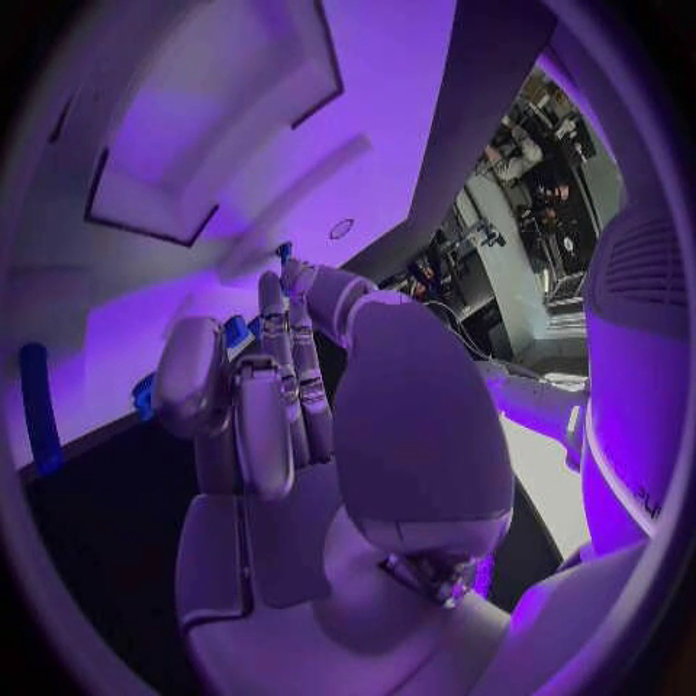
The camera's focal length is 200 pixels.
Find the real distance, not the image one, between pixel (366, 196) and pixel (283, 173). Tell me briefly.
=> The distance is about 7.8 cm.
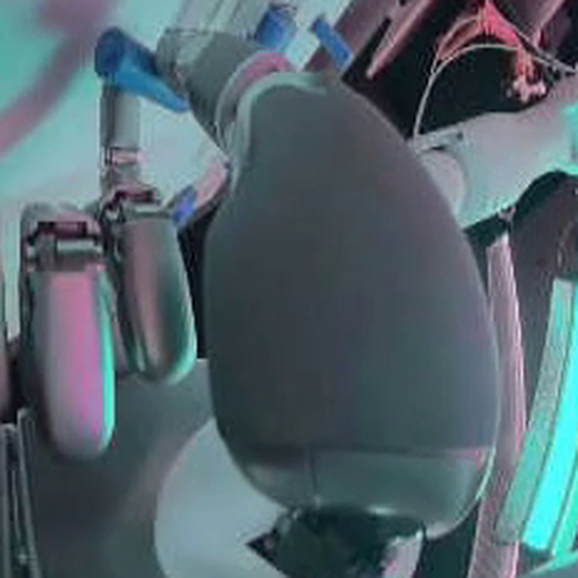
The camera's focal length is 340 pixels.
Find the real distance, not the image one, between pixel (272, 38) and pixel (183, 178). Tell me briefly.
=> The distance is about 18.3 cm.
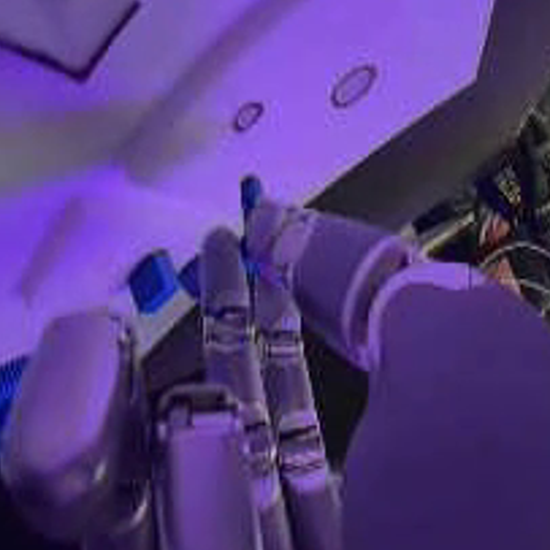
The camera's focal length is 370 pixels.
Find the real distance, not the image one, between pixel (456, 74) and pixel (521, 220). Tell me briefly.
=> The distance is about 44.7 cm.
